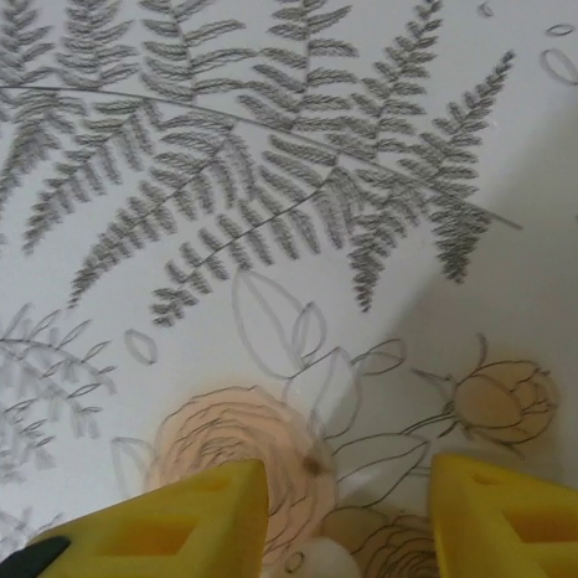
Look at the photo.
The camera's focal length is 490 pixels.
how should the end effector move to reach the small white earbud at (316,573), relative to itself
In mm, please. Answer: left 6 millimeters; down 14 millimeters; back 9 millimeters
